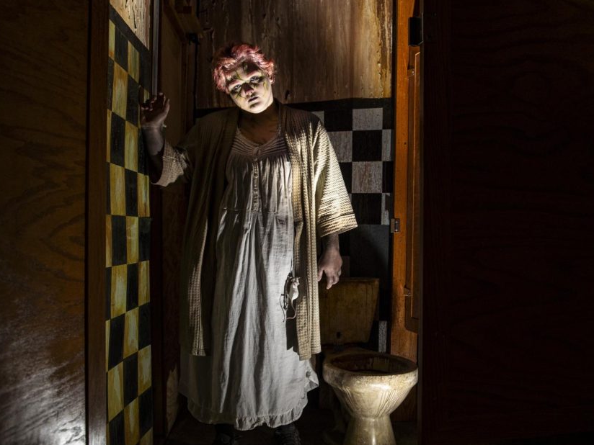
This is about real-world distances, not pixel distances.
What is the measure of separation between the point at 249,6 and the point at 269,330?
6.23 feet

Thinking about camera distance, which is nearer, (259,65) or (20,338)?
(20,338)

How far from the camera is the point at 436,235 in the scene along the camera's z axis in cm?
100

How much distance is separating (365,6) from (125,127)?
1.73m

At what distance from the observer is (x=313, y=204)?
218cm

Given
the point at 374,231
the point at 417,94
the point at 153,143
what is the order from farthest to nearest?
the point at 374,231, the point at 417,94, the point at 153,143

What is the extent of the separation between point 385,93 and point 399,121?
24 centimetres

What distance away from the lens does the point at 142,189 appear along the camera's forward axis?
1949mm

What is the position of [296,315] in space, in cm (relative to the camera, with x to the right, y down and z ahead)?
(0, 38, 209)

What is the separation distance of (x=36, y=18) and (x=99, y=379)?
24.9 inches

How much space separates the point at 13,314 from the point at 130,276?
1.05m

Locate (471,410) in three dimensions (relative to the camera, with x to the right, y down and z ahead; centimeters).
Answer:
(36, 39, 102)

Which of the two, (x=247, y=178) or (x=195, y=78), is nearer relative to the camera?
(x=247, y=178)

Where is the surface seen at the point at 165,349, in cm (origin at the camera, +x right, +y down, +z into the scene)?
(-59, 58, 231)

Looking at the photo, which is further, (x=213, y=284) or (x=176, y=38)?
(x=176, y=38)

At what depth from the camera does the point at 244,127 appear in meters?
2.21

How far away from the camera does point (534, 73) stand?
1.06m

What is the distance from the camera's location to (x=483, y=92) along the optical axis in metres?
1.03

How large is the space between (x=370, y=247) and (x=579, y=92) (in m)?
1.77

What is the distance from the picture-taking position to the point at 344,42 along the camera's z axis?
2844 millimetres

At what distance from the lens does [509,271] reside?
41.0 inches

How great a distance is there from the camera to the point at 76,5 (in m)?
0.88

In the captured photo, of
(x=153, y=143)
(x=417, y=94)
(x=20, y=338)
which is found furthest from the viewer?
(x=417, y=94)
